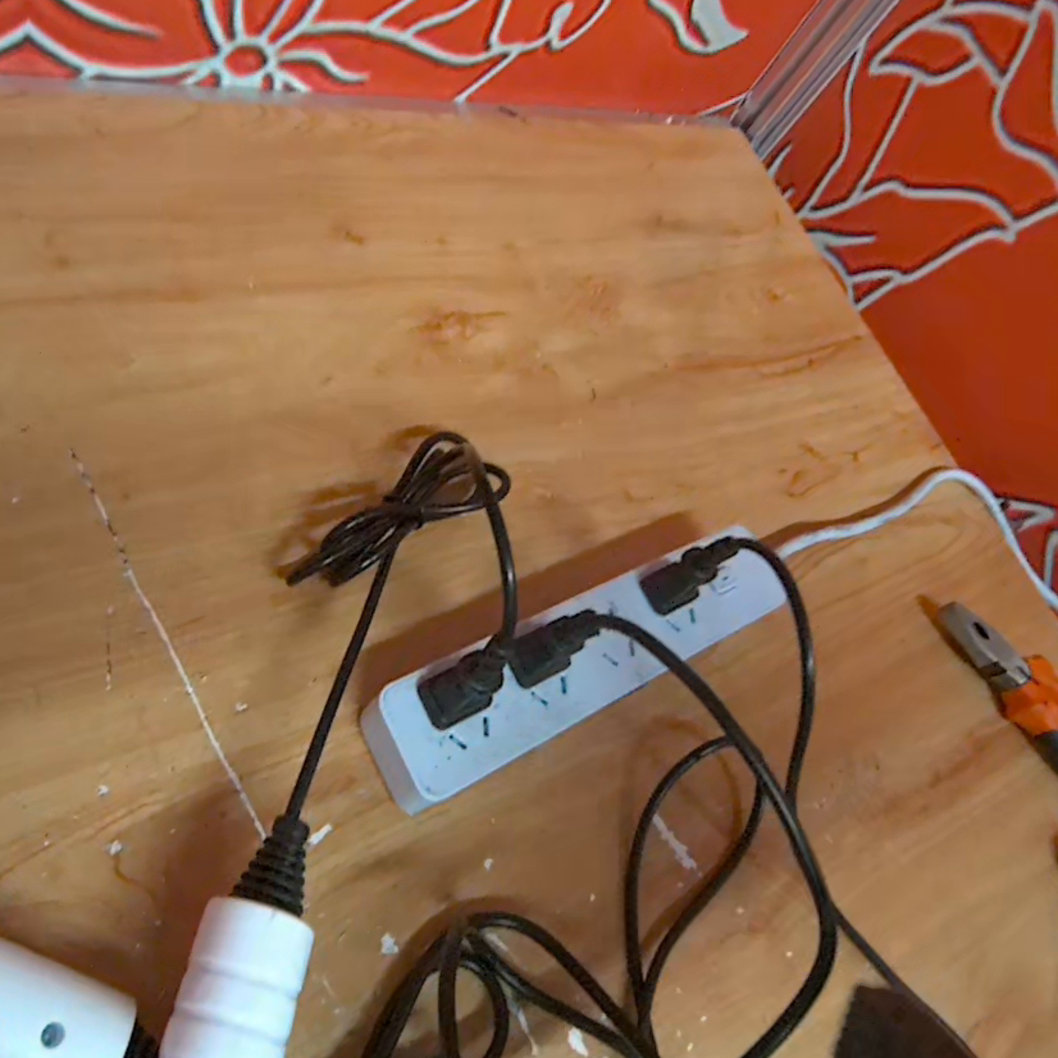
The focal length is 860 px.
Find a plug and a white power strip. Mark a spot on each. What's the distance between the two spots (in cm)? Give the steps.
Plug: pixel (687, 575), depth ≈ 37.8 cm
White power strip: pixel (431, 761), depth ≈ 31.9 cm
Difference across the image ≈ 13.0 cm
Depth difference = 37.8 - 31.9 = 5.9 cm
Straight-line distance = √(difference across the image² + depth difference²) = √(13.0² + 5.9²) = 14.3 cm
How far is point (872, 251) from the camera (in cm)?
69.7
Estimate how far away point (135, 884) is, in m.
0.281
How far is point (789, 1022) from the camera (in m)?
0.350
